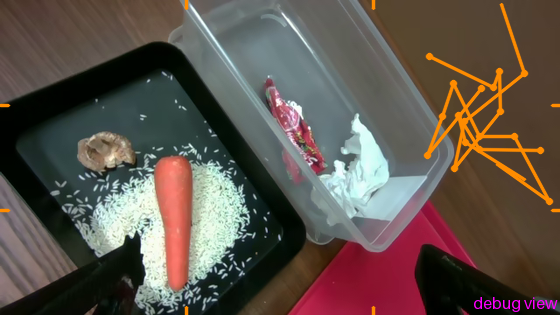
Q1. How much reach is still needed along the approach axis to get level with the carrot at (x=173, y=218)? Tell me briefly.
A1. Still 15.1cm.

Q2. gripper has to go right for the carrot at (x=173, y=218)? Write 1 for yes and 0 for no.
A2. 0

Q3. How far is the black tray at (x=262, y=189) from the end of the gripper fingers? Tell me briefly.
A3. My estimate: 24.1cm.

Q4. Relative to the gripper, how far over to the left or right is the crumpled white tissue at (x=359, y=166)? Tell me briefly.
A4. 9.5cm right, more or less.

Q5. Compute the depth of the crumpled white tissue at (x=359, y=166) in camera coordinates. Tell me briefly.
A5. Estimated at 34.1cm.

